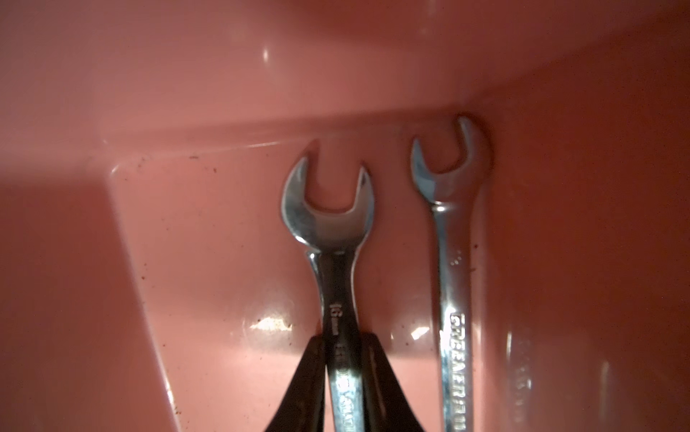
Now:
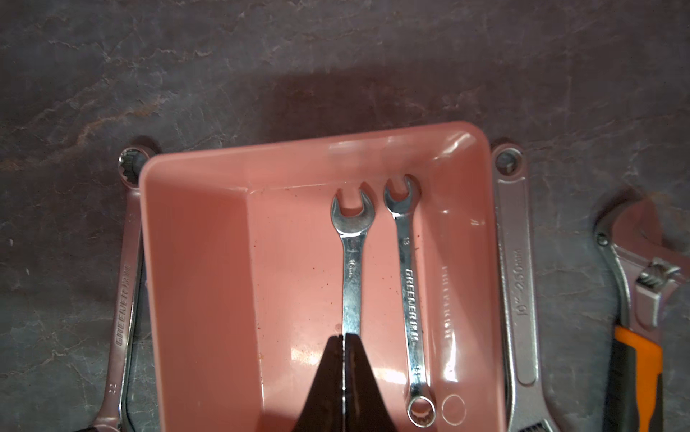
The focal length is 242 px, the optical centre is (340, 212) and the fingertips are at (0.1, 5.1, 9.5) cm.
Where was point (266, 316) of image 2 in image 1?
[188, 395]
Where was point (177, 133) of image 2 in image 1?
out of view
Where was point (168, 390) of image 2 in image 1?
out of view
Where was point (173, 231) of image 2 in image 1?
out of view
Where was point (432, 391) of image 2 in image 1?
out of view
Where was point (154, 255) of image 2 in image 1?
out of view
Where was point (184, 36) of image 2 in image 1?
out of view
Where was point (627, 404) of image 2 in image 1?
out of view
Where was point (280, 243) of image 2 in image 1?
[191, 270]
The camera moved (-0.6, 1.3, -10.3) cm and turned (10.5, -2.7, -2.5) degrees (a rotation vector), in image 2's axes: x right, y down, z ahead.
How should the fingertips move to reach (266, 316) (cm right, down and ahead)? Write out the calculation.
Match in image 1: (188, 395)
Lens distortion: small
With the camera's turn undone = (188, 395) rotated by (-10.5, 2.7, 2.5) degrees = (169, 461)
Parallax in y = 461 - 316 = 145 px
Pixels from centre = 461 - 212 = 249 px
Depth = (focal length * move down - pixels from centre * move ahead) / parallax = (242 * 1.3 - 249 * (-10.3)) / 145 = (314.6 - (-2564.7)) / 145 = 2879.3 / 145 = 19.9 cm
Right of the camera ~ -6.1 cm
Down from the camera ~ 8.0 cm
Offset = (right, down, depth) - fingertips = (-6.1, 8.0, 19.9) - (0.1, 5.1, 9.5) = (-6.2, 2.9, 10.4) cm
Is that point where the fingertips would close? no
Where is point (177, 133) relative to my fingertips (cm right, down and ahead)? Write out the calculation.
Match in image 1: out of view, so can't triangulate
Depth by eye ~ 20.5 cm
Right of the camera ~ -13.9 cm
Down from the camera ~ -6.3 cm
Offset = (right, down, depth) - fingertips = (-13.9, -6.3, 20.5) - (0.1, 5.1, 9.5) = (-14.0, -11.4, 11.0) cm
Is that point where the fingertips would close? no
